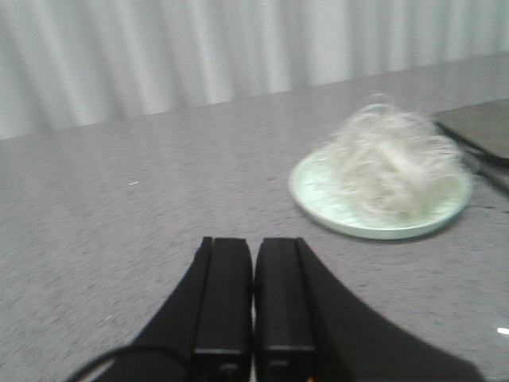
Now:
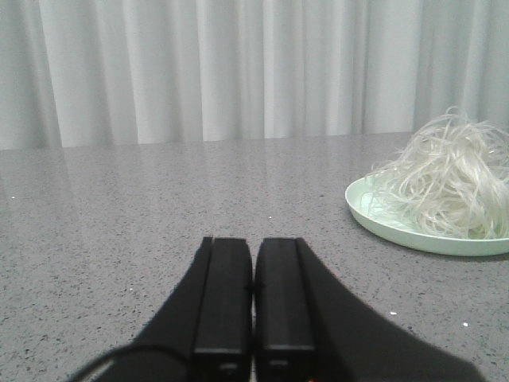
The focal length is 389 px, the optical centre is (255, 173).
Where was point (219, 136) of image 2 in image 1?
[164, 109]
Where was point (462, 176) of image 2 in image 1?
[390, 166]
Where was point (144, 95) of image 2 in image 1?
[76, 77]
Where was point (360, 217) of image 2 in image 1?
[306, 209]
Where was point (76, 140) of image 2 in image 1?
[14, 134]
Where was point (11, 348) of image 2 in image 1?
out of view
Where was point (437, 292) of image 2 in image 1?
[373, 281]
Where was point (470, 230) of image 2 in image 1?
[401, 213]
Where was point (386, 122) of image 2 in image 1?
[327, 72]
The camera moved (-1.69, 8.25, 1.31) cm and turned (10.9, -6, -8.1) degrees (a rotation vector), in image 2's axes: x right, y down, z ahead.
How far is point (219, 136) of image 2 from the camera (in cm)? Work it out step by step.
Match in image 1: (164, 109)
Lens distortion: small
Corrected for the turn = (164, 109) rotated by (-10.9, 6, 8.1) degrees = (212, 175)
Shift in y = 175 − 136 = 39 px
Pixels from centre = 175 − 173 = 2 px
Depth = (focal length × move down − pixels from centre × move ahead) ÷ shift = (389 × 8.25 − 2 × 1.31) ÷ 39 = (3209.25 − 2.62) ÷ 39 = 3206.63 ÷ 39 = 82.2 cm
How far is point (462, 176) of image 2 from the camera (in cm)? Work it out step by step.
Match in image 1: (390, 166)
Lens distortion: small
Corrected for the turn = (390, 166) rotated by (-10.9, 6, 8.1) degrees = (435, 265)
Shift in y = 265 − 176 = 89 px
Pixels from centre = 265 − 173 = 92 px
Depth = (focal length × move down − pixels from centre × move ahead) ÷ shift = (389 × 8.25 − 92 × 1.31) ÷ 89 = (3209.25 − 120.52) ÷ 89 = 3088.73 ÷ 89 = 34.7 cm
